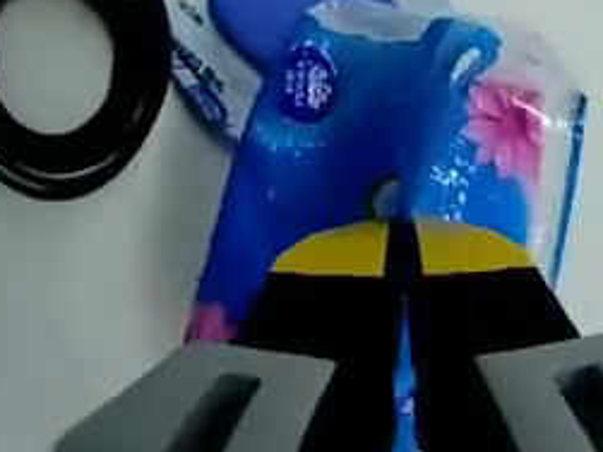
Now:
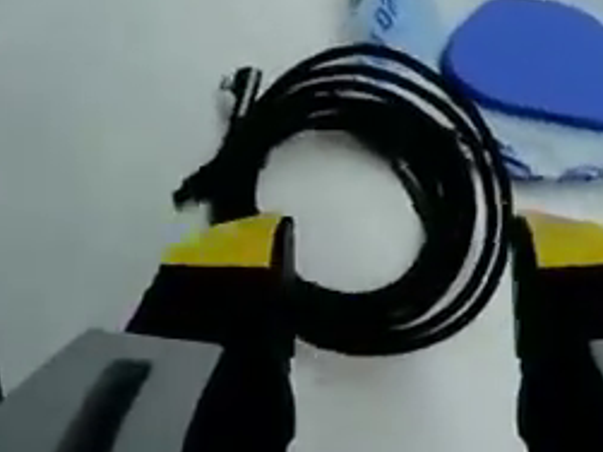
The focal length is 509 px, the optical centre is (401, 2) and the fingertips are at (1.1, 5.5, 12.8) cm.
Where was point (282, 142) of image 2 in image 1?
out of view
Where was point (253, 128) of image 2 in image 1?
out of view
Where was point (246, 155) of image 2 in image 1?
out of view
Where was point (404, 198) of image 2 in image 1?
[106, 78]
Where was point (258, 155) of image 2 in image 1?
out of view
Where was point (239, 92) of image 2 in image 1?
out of view
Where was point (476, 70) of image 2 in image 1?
[239, 1]
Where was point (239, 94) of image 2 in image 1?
out of view
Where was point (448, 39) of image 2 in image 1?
out of view
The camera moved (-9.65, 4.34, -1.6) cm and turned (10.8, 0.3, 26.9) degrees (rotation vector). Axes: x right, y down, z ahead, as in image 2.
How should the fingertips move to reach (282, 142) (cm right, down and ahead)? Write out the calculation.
Match in image 1: out of view, so can't triangulate
Depth by eye ≈ 20.3 cm
Right of the camera ≈ -5.0 cm
Down from the camera ≈ 5.8 cm
From the fingertips = (right, down, depth) - fingertips = (-5.0, 5.8, 20.3) - (1.1, 5.5, 12.8) = (-6.1, 0.3, 7.5) cm
Between the fingers? no
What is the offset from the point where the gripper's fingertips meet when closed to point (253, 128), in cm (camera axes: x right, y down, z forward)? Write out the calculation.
Match in image 1: out of view, so can't triangulate
Depth by eye ≈ 18.8 cm
Right of the camera ≈ -5.8 cm
Down from the camera ≈ 4.9 cm
From the fingertips = (right, down, depth) - fingertips = (-5.8, 4.9, 18.8) - (1.1, 5.5, 12.8) = (-6.9, -0.6, 6.0) cm
Between the fingers? no
